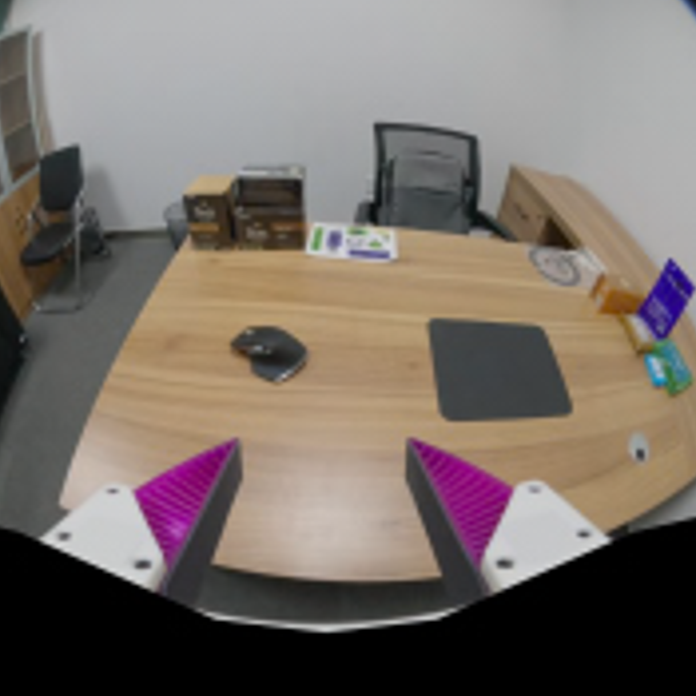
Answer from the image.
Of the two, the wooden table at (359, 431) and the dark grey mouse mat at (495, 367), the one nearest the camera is the wooden table.
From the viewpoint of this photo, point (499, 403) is 51 cm away.
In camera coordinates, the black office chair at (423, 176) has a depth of 108 cm.
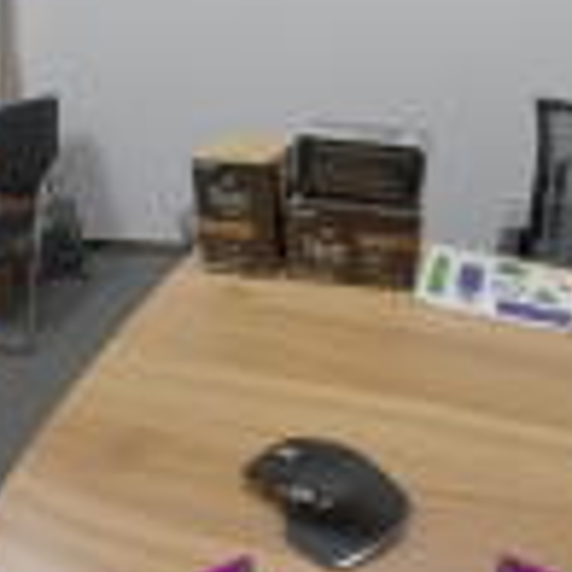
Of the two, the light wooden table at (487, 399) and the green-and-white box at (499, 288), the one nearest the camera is the light wooden table.
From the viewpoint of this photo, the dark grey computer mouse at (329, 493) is 31 cm away.
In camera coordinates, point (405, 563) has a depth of 30 cm.
